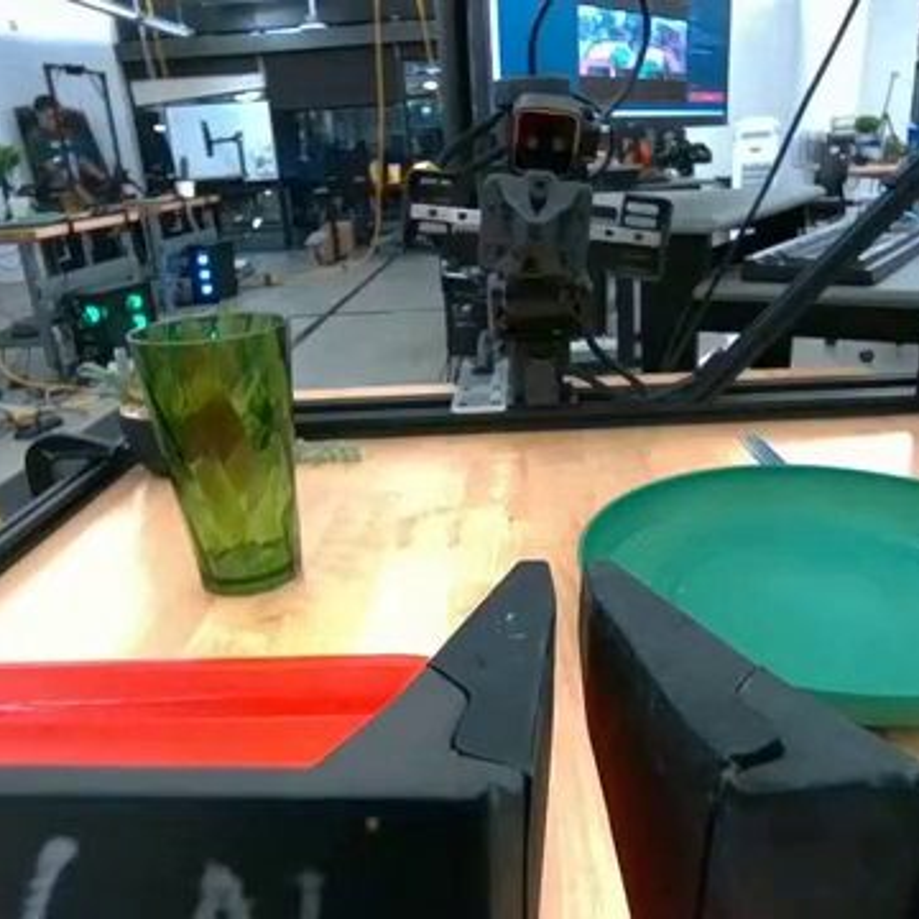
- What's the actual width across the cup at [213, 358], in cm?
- 7.0 centimeters
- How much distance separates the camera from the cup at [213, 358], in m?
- 0.446 meters
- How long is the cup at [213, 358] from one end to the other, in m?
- 0.172 meters
